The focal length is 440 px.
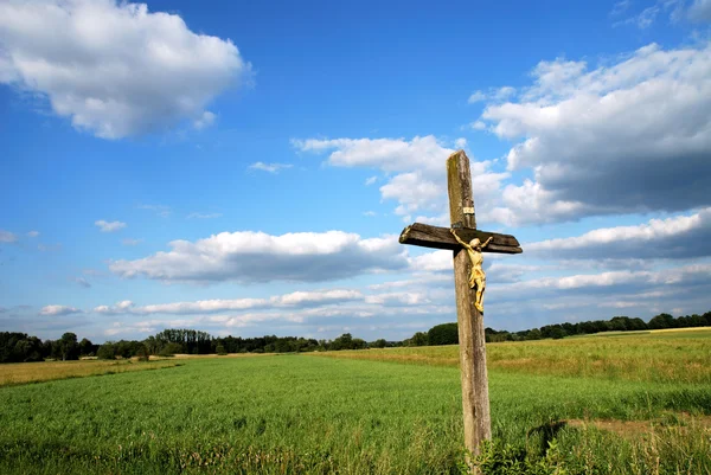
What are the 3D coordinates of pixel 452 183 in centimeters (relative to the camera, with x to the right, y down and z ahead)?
(119, -67, 539)

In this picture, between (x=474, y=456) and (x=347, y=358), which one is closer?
(x=474, y=456)

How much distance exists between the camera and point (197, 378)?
3441 cm

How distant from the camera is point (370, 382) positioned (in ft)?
82.7

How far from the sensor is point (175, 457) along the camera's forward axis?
6926 mm

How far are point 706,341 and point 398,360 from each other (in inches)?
1133

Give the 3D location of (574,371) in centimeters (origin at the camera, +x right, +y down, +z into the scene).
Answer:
(1321, 809, 2641)

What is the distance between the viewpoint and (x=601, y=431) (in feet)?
29.9

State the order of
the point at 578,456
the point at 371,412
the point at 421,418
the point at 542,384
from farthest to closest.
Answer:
the point at 542,384 → the point at 371,412 → the point at 421,418 → the point at 578,456

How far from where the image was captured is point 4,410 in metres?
17.7

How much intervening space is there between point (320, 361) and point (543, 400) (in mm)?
48315

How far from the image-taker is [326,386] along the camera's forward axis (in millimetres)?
22922

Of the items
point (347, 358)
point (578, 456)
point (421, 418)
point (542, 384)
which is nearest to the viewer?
point (578, 456)

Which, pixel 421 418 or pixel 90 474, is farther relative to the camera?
pixel 421 418

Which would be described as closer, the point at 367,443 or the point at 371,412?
the point at 367,443

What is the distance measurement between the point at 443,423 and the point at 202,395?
14982mm

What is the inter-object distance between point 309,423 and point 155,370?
49.9 metres

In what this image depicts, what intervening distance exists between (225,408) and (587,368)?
21026mm

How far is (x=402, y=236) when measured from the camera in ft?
14.9

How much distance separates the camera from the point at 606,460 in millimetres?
6105

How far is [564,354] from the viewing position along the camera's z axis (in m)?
31.2

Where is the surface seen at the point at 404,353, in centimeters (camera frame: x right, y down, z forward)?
(618, 1460, 5497)

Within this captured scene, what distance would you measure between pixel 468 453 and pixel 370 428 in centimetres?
550
